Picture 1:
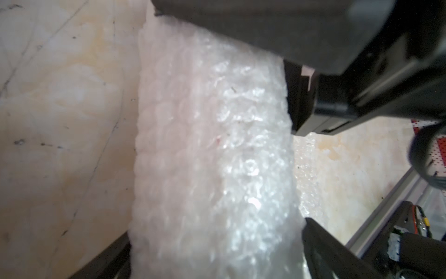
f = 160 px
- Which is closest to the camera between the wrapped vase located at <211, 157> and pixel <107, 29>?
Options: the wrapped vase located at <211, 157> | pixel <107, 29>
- the wrapped vase located at <211, 157>
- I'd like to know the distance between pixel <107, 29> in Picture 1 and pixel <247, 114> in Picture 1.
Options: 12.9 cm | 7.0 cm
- 12.9 cm
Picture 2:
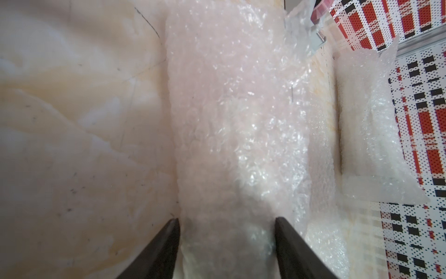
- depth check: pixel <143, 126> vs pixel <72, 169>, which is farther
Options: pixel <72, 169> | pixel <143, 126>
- pixel <143, 126>
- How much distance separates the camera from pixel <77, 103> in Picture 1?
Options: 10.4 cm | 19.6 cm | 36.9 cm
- 10.4 cm
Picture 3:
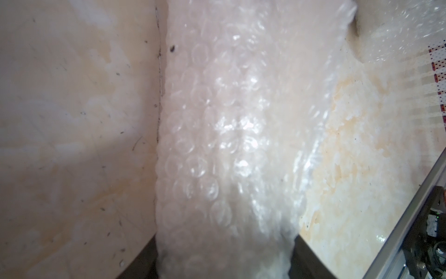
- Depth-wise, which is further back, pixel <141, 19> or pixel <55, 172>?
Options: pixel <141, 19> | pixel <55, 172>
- pixel <141, 19>
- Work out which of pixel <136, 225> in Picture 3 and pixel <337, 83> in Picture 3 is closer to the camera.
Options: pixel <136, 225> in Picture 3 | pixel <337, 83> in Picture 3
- pixel <136, 225> in Picture 3
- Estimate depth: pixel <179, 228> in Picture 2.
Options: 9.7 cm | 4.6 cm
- 9.7 cm
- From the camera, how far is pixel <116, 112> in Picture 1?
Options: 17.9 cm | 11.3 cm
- 11.3 cm
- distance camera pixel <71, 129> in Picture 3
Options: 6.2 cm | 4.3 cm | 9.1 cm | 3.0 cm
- 9.1 cm
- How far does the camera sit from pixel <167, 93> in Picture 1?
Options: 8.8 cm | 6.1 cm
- 6.1 cm
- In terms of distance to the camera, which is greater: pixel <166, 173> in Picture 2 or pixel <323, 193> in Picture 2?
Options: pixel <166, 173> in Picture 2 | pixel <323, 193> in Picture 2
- pixel <323, 193> in Picture 2
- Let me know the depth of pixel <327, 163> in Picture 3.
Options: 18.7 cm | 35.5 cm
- 18.7 cm
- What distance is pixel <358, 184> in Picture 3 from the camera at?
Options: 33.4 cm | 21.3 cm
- 21.3 cm
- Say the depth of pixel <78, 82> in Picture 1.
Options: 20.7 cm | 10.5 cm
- 10.5 cm
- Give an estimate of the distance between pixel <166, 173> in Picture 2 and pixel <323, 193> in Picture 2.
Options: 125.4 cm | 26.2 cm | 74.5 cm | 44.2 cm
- 26.2 cm
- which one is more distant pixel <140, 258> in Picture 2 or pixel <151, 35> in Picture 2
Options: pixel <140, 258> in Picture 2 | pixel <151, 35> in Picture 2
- pixel <151, 35> in Picture 2
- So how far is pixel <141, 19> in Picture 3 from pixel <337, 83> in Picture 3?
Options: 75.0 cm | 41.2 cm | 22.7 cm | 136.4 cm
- 22.7 cm
